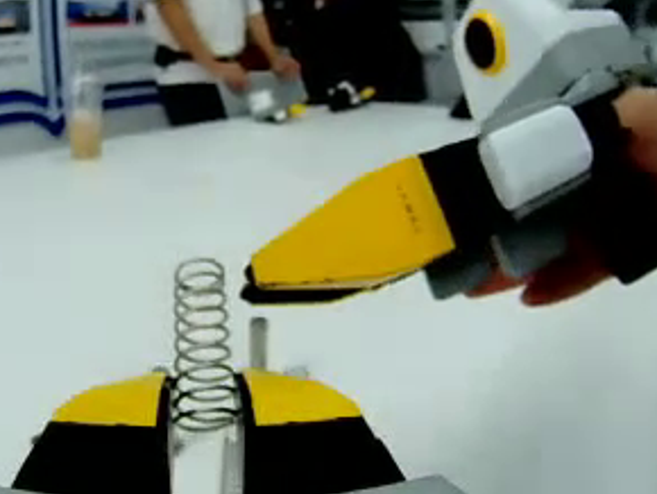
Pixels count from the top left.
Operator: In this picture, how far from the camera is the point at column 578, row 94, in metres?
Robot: about 0.141 metres
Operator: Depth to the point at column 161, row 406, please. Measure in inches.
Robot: about 3.5 inches
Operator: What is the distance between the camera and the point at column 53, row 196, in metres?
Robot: about 0.671 metres
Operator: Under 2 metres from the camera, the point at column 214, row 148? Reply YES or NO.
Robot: YES
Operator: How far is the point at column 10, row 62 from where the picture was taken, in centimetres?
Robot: about 171.0 centimetres
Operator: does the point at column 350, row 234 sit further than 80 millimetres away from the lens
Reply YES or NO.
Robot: YES
